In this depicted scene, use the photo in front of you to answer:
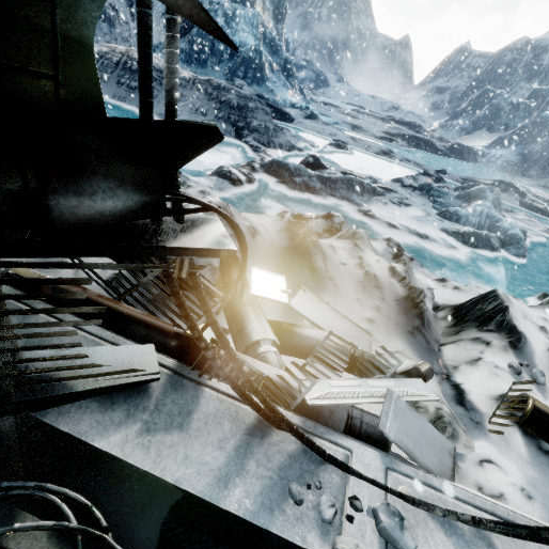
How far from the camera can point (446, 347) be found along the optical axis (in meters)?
3.71

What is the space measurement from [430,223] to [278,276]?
8755 mm

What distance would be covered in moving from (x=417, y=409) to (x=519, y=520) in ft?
2.91

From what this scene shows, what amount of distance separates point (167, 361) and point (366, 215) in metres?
8.25

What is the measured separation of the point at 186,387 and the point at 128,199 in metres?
1.10

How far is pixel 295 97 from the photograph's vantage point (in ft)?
90.8

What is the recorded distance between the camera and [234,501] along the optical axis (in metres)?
1.40

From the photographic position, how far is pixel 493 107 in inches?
1818

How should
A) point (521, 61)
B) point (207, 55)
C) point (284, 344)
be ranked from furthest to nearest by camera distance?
1. point (521, 61)
2. point (207, 55)
3. point (284, 344)

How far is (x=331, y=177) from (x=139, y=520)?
10.1 meters

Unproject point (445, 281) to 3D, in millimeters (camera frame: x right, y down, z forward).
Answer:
(3070, 143, 6160)

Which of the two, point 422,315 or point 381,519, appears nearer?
point 381,519

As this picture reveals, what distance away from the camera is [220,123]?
12.9 metres

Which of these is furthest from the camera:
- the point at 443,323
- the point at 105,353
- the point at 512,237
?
the point at 512,237

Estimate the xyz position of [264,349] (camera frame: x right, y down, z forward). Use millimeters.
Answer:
(-70, 514, 2283)

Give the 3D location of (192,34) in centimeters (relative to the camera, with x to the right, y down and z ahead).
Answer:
(-560, -1629, 2408)

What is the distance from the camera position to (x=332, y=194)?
9985mm

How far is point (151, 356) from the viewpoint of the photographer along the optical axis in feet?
6.00

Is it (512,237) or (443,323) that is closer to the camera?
(443,323)

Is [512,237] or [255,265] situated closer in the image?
[255,265]

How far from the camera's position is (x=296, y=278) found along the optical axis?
3.89 meters

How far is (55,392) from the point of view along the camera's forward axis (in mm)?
1482

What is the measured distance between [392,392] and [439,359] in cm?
175
